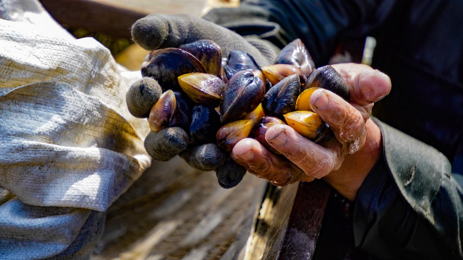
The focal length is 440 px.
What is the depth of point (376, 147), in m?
0.34
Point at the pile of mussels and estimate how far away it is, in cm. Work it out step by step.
Pixel: (228, 101)
Edge pixels: (130, 111), (347, 90)
Apparent size = sqrt((347 - 130)^2 + (111 - 90)^2) = 218 px
Real size ≈ 15.0 cm
Distance = focal length * real size / apparent size = 440 * 15.0 / 218 = 30.3 cm
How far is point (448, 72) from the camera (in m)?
0.46
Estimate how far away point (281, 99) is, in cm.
29.9
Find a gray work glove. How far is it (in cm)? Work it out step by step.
Pixel: (176, 37)
Edge pixels: (184, 15), (198, 169)
Apparent size = sqrt((198 - 184)^2 + (169 - 15)^2) = 155 px
Real size ≈ 11.2 cm
Distance = focal length * real size / apparent size = 440 * 11.2 / 155 = 31.8 cm
